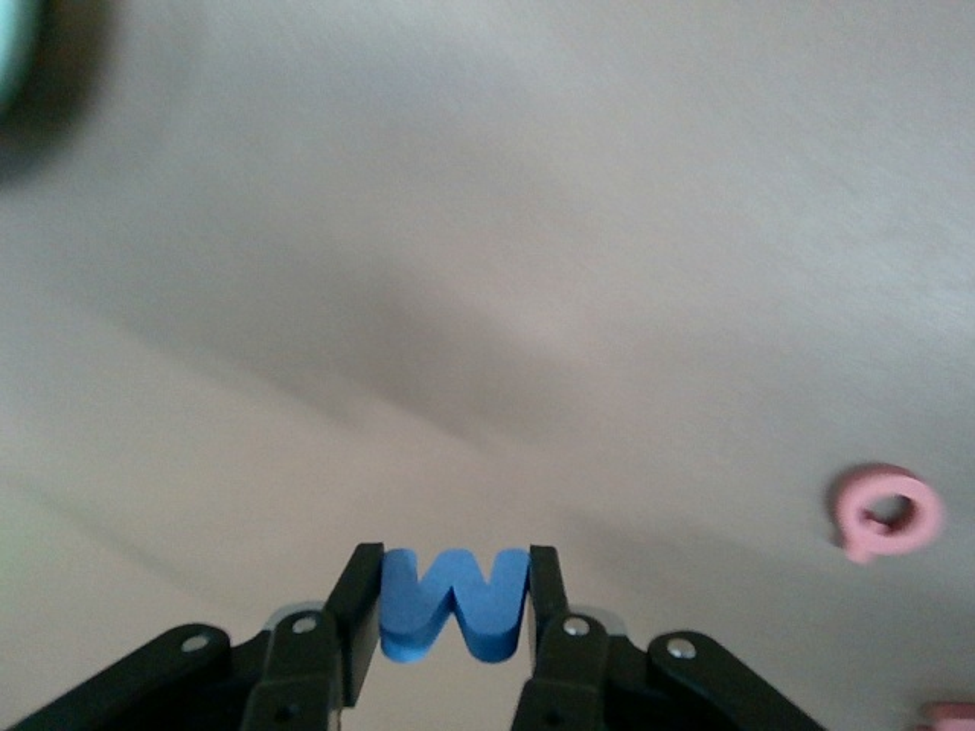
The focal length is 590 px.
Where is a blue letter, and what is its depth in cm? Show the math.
Position in the image: (415, 608)
Edges: (381, 605), (523, 606)
Span in the image = √((523 - 381)² + (606 - 605)²) = 142 px
Physical span ≈ 3.2 cm
Distance = focal length · physical span / span in the image = 590 · 3.2 / 142 = 13.3 cm
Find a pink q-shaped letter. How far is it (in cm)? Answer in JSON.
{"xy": [869, 536], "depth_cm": 21.7}
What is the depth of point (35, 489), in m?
0.304
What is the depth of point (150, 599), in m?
0.312
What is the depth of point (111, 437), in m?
0.282
